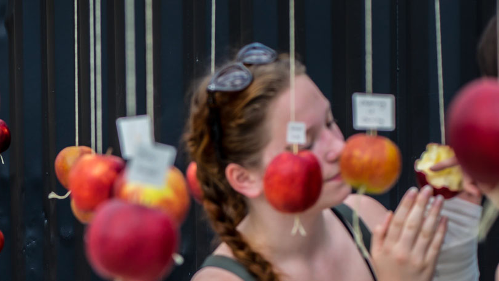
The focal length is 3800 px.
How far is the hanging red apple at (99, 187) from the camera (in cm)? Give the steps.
Edge pixels: (109, 154), (81, 222)
Actual span ~ 9.6 cm
Apparent span = sqrt((109 - 81)**2 + (222 - 154)**2) = 74 px
Depth = focal length * actual span / apparent span = 3800 * 9.6 / 74 = 493.0 cm
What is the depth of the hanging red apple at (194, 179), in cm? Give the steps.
Edge pixels: (190, 162), (199, 202)
Actual span ~ 5.6 cm
Apparent span = sqrt((199 - 190)**2 + (202 - 162)**2) = 41 px
Depth = focal length * actual span / apparent span = 3800 * 5.6 / 41 = 519.0 cm
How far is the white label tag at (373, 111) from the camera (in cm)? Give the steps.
Edge pixels: (352, 111), (395, 111)
Actual span ~ 5.5 cm
Apparent span = 395 - 352 = 43 px
Depth = focal length * actual span / apparent span = 3800 * 5.5 / 43 = 486.0 cm
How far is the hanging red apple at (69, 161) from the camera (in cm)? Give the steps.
Edge pixels: (89, 147), (62, 186)
Actual span ~ 6.8 cm
Apparent span = sqrt((89 - 62)**2 + (186 - 147)**2) = 47 px
Depth = focal length * actual span / apparent span = 3800 * 6.8 / 47 = 549.8 cm
